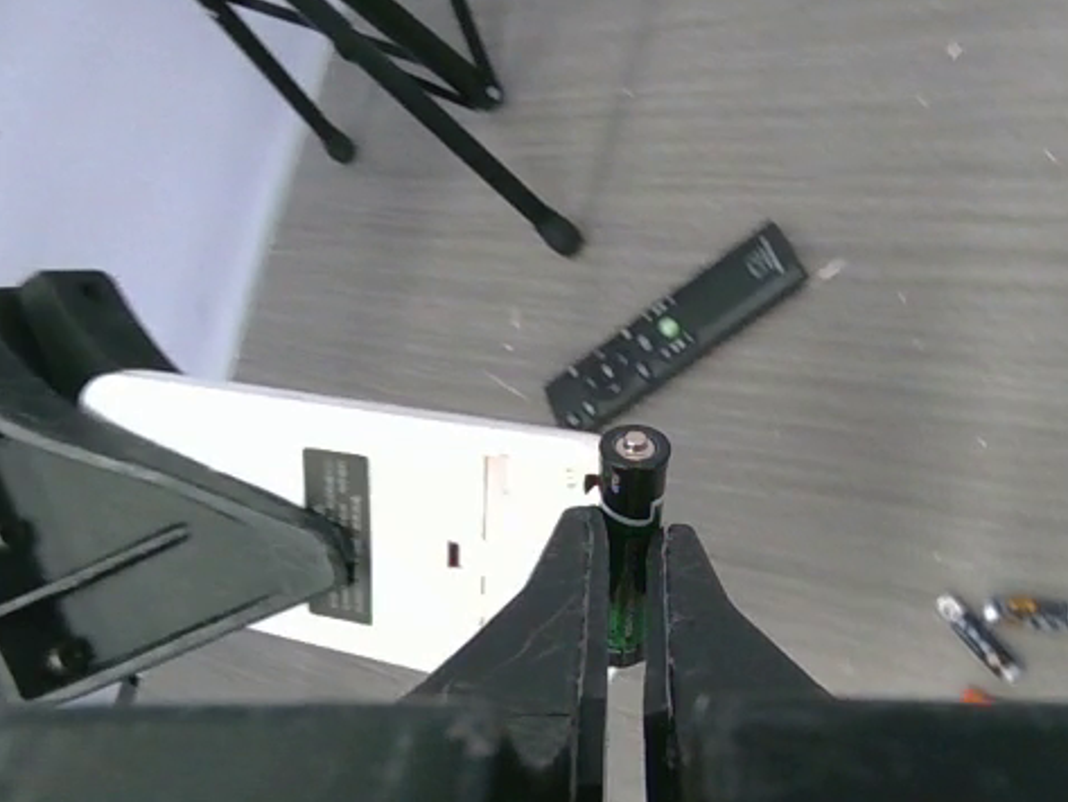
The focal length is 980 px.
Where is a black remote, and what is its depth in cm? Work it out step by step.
Position in the image: (692, 319)
Opposite edges: (556, 416), (792, 250)
Size in pixels = √((792 − 556)² + (416 − 250)²) = 289 px
Actual size ≈ 15.0 cm
Distance = focal length × actual size / size in pixels = 980 × 15.0 / 289 = 50.9 cm
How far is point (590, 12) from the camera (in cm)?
59.4
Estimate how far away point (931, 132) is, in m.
0.465
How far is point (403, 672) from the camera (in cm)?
55.1
